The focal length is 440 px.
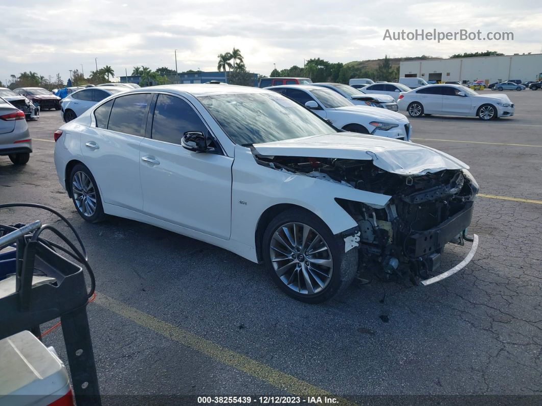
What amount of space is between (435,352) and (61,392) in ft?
8.07

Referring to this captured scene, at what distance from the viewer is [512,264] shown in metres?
4.41

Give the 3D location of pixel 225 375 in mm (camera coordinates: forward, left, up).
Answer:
(2861, 294, -1122)

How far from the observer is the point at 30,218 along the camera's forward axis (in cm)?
604

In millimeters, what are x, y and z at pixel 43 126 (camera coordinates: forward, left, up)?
(19109, 9880, 3305)

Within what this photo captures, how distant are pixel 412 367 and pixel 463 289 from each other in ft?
4.38

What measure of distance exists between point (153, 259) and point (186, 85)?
6.89 ft

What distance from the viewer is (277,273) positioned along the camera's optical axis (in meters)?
3.84

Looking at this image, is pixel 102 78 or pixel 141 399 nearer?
pixel 141 399

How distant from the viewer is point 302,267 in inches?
146

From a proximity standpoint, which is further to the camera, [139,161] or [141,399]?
[139,161]

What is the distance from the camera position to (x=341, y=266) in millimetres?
3443

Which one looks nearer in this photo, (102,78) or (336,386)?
(336,386)

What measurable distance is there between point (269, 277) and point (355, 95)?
1119 centimetres

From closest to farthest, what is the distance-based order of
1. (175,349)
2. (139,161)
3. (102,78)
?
(175,349) < (139,161) < (102,78)

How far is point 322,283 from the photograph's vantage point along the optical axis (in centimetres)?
363

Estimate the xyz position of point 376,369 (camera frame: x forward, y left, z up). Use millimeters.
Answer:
(2908, -697, -1100)

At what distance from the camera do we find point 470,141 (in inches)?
502

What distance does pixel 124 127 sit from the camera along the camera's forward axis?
5.12m

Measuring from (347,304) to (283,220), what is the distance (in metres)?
0.90

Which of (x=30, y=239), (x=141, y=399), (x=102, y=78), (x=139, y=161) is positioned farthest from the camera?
(x=102, y=78)

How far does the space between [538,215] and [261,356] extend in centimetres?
469

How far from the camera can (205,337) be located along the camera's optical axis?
10.8 ft
